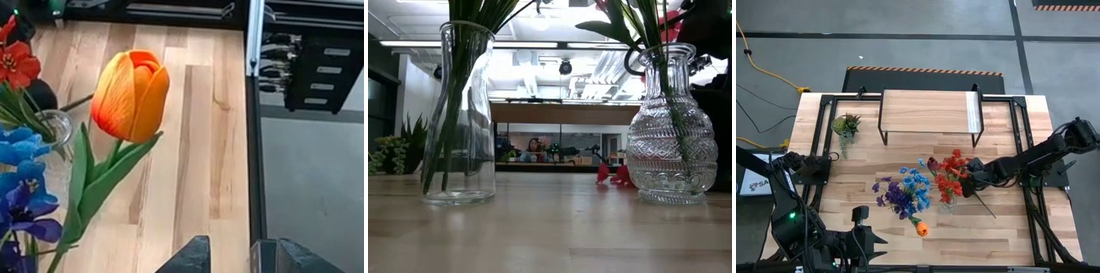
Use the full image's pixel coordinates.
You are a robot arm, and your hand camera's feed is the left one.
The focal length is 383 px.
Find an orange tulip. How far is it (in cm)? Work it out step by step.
Location: (130, 92)
Edges: (117, 138), (146, 51)
Size in pixels = sqrt((146 - 117)^2 + (138 - 51)^2) = 92 px
Physical size: about 4.3 cm
Distance from the camera = focal length * physical size / size in pixels = 383 * 4.3 / 92 = 17.9 cm
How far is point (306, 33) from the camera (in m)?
0.680
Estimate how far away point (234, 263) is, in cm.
46.3
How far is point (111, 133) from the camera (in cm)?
18.4
